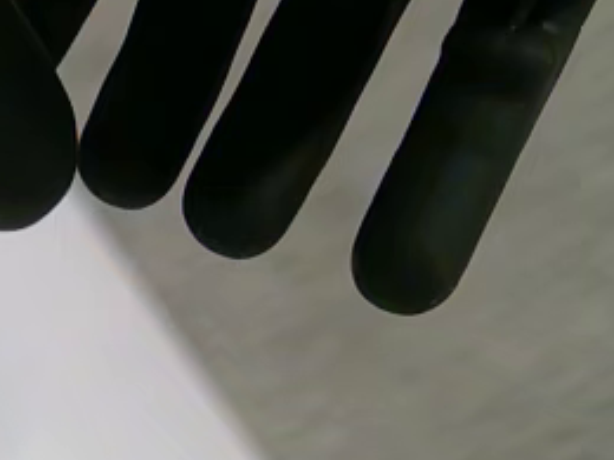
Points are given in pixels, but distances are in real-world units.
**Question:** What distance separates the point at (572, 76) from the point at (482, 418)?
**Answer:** 0.245 m.

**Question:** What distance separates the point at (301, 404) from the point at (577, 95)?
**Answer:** 0.290 m.

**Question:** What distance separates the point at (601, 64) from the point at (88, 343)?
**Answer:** 0.368 m.

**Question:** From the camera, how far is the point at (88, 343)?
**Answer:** 0.594 m.

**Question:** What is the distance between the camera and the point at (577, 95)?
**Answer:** 0.640 m.

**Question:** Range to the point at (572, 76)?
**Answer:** 0.637 m.

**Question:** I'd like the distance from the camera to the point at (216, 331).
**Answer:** 0.718 m.

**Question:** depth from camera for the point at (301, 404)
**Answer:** 0.722 m.

